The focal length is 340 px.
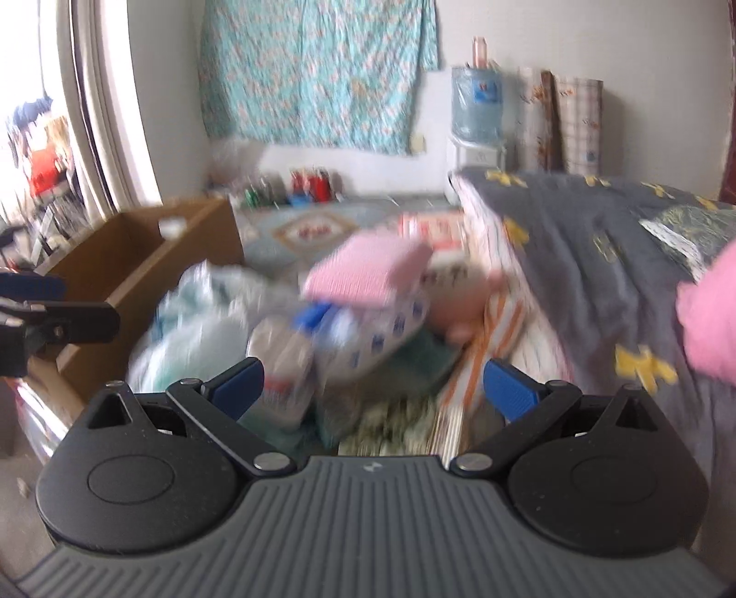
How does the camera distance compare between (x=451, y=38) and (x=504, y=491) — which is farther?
(x=451, y=38)

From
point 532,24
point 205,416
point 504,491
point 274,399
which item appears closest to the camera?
point 504,491

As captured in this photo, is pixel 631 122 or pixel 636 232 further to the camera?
pixel 631 122

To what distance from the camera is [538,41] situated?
1.431 meters

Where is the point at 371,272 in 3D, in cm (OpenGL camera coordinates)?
(-0.2, 1.2, -30.2)

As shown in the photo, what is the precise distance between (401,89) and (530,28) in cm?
87.7

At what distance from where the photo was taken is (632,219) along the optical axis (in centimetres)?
46.3

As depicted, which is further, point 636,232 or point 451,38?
point 451,38

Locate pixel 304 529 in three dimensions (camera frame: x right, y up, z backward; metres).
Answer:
(-0.010, -0.036, -0.041)

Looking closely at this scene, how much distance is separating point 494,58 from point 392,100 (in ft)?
2.103

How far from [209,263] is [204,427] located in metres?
0.448

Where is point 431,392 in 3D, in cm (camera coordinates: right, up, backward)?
(5.4, -10.1, -31.3)

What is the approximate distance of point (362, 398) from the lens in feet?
1.020

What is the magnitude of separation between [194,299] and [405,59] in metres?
1.742

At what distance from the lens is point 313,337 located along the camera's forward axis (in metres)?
0.288

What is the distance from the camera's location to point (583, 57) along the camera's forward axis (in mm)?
1462

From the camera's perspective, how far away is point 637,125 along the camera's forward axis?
169.4 cm

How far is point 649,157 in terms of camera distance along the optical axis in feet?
5.996

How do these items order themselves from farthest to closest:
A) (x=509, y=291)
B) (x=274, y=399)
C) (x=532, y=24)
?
(x=532, y=24) → (x=509, y=291) → (x=274, y=399)

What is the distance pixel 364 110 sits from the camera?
1.687 metres

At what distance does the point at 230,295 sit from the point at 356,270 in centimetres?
14.4

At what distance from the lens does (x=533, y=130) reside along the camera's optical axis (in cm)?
170.3

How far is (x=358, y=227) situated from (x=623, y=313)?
1.554 ft
